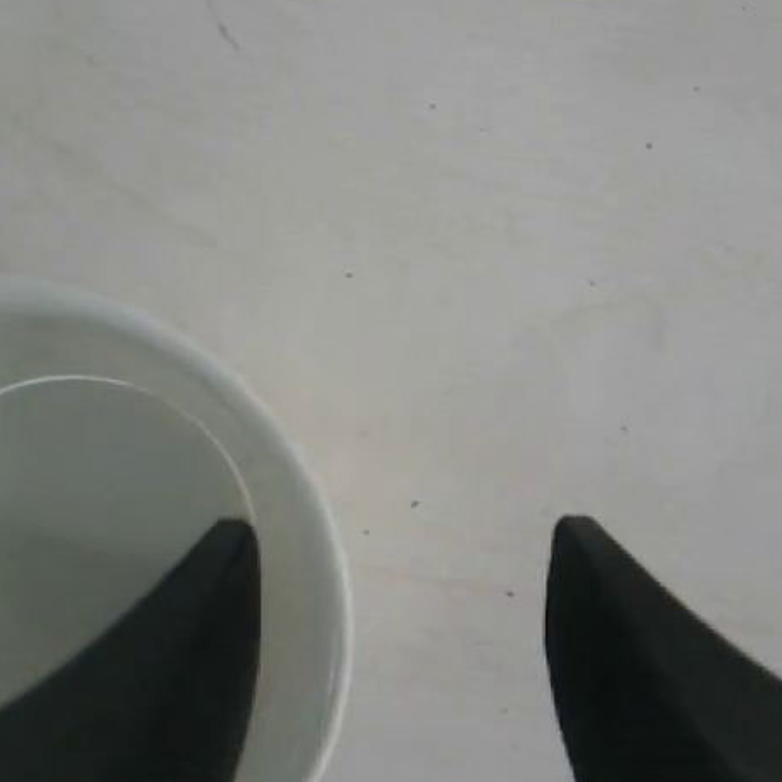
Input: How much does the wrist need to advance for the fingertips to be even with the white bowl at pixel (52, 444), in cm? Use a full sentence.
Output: The white bowl at pixel (52, 444) lies ahead of the gripper tips, along the gripper axis, by 7.6 cm.
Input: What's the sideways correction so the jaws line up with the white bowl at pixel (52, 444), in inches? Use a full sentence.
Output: The arm's lateral step to align the jaws with the white bowl at pixel (52, 444) is 3.1 in to the left.
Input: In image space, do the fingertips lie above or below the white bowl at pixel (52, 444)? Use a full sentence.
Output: In the frame, the fingertips are below the white bowl at pixel (52, 444).
